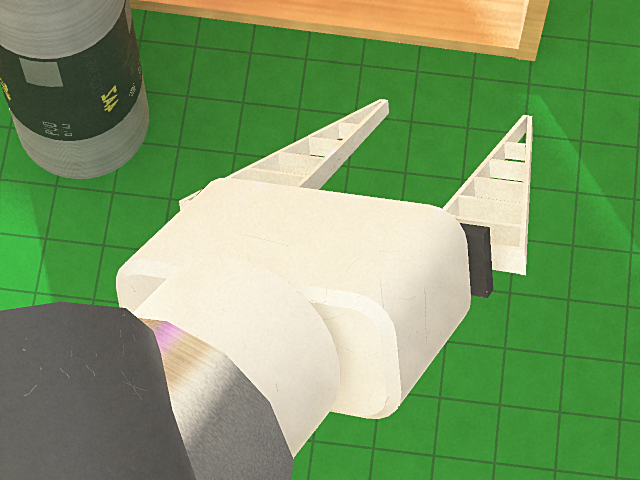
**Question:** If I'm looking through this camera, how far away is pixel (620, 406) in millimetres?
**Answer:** 792 mm

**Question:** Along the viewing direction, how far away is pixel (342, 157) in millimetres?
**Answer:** 643 mm

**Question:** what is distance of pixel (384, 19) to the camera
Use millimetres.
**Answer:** 852 mm

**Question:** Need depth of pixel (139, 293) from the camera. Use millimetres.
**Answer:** 550 mm

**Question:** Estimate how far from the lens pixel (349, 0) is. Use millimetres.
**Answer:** 855 mm

